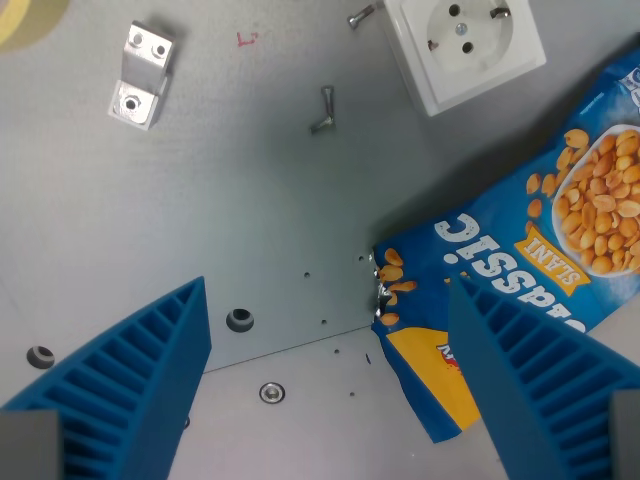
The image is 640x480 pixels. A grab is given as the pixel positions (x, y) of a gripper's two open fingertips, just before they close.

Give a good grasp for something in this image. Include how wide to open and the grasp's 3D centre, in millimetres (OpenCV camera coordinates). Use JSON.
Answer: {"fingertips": [[104, 58], [187, 93]], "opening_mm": 45, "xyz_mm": [-94, -96, 329]}

